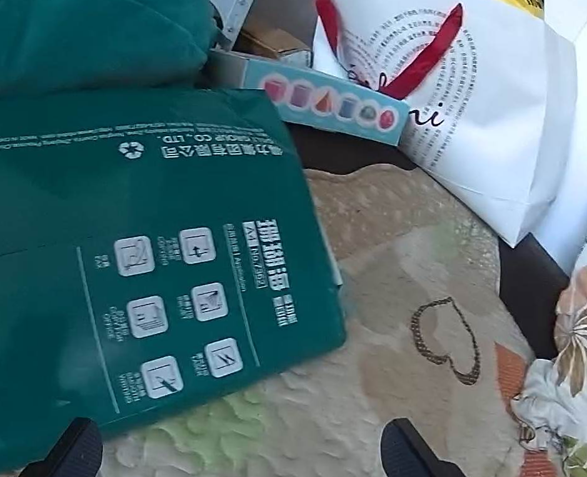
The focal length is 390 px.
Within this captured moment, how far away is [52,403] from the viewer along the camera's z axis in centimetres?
14.8

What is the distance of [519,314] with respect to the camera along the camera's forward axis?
0.520m

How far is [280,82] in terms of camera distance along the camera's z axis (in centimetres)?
34.4

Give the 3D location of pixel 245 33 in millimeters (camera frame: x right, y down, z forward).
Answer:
(-66, -343, 570)

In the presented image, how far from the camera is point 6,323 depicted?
0.144 metres

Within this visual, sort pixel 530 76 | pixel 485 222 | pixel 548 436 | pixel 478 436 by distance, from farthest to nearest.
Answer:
pixel 485 222 → pixel 530 76 → pixel 548 436 → pixel 478 436

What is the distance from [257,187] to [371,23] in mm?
278

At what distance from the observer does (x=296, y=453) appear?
0.723 ft

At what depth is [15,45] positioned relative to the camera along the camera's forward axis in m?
0.189

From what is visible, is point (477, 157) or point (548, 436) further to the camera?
point (477, 157)

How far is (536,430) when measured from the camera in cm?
34.3

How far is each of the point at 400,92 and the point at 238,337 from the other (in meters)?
0.353

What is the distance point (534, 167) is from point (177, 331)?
49.5cm

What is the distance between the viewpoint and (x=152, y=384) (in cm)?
18.3

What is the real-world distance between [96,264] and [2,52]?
0.570 feet

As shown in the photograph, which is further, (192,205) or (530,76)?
(530,76)

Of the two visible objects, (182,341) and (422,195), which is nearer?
(182,341)

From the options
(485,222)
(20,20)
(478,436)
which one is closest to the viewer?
(20,20)

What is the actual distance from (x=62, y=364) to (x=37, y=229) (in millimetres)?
71

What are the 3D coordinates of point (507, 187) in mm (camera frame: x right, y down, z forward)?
(295, -83, 471)

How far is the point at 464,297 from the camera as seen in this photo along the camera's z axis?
18.45 inches

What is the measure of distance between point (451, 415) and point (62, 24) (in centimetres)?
45.6

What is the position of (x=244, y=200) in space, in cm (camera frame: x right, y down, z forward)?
(-3.1, -2.5, 24.9)
